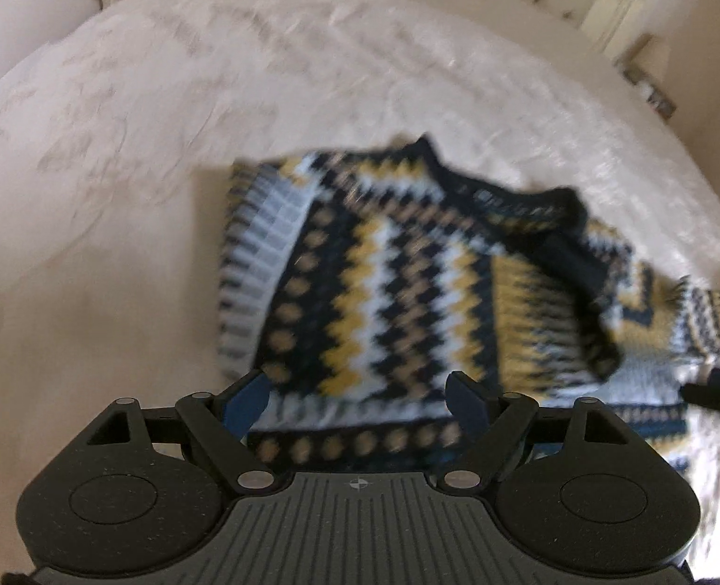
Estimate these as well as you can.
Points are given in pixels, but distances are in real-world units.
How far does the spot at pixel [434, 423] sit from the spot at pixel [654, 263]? 14.0 inches.
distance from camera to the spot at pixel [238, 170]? 9.1 inches.
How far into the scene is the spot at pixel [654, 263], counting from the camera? 12.1 inches.
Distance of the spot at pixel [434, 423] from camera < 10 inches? Yes.
